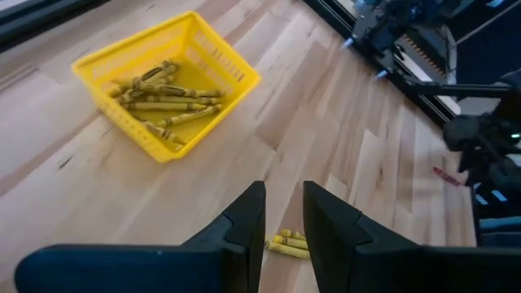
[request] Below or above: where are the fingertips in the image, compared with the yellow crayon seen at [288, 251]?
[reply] The fingertips appear above the yellow crayon seen at [288, 251] in the image.
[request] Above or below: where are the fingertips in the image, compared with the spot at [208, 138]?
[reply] In the image, the fingertips are below the spot at [208, 138].
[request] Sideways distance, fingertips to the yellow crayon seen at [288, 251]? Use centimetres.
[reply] 1.9 centimetres right, more or less.
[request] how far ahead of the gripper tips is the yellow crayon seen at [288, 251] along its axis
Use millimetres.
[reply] Close to 141 millimetres.
